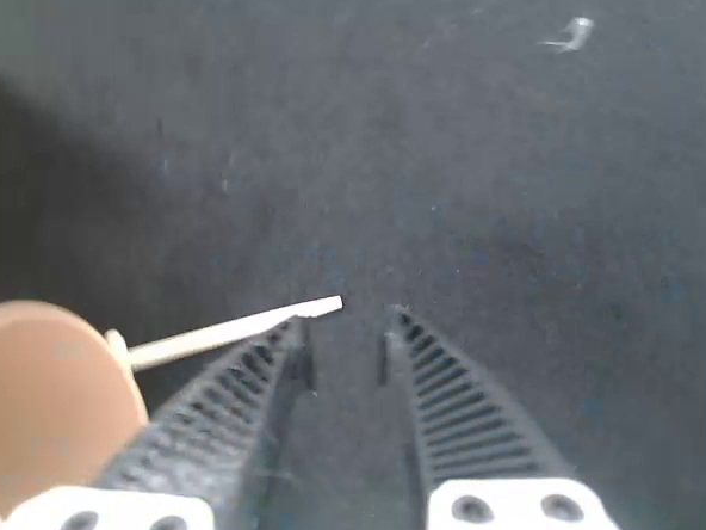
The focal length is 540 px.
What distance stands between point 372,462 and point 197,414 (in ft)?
0.412

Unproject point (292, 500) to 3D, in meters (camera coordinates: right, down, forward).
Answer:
(-0.023, 0.088, 0.204)

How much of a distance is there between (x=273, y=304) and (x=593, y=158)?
0.149m

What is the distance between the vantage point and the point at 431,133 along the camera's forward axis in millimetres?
235

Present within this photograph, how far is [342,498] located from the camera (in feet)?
0.670

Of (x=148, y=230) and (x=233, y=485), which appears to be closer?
(x=233, y=485)

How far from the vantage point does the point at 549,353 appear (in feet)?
0.707

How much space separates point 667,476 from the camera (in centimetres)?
20.6

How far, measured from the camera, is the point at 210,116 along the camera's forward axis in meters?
0.237

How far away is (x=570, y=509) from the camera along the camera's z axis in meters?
0.080

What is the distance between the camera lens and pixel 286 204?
0.229 m

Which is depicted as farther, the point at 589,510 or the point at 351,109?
the point at 351,109

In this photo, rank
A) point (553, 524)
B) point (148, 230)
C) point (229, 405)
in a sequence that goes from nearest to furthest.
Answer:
point (553, 524) < point (229, 405) < point (148, 230)

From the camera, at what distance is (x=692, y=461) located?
20.7 centimetres

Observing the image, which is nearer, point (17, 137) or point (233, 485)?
point (233, 485)

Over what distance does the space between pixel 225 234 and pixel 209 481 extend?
15.3 centimetres

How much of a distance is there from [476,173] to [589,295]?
0.222ft

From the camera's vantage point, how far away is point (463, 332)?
217mm

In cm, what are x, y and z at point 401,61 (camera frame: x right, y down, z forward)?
(2.2, -9.1, 24.1)

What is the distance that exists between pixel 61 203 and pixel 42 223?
1.1 centimetres

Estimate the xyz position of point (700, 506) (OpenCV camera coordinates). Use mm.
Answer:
(130, 90, 203)

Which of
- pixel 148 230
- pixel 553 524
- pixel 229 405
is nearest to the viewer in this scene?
pixel 553 524

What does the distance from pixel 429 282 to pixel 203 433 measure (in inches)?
5.62
